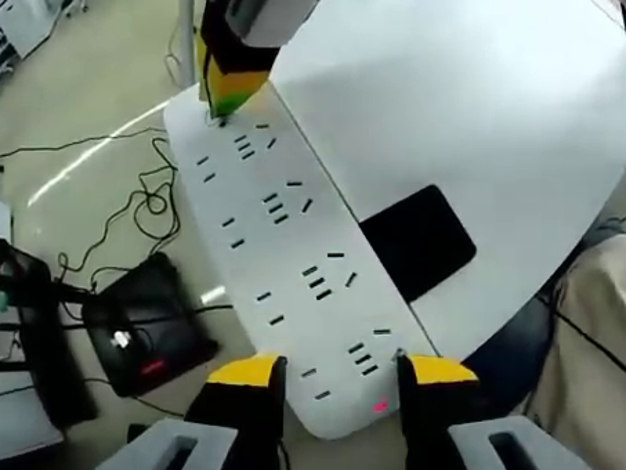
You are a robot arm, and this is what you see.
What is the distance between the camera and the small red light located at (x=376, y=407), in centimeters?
around 11.6 cm
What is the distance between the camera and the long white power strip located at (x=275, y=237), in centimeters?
around 13.7 cm
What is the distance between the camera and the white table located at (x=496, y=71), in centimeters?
around 21.2 cm
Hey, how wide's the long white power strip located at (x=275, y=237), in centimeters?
around 7.0 cm
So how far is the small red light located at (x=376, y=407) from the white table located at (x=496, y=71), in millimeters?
around 277 mm
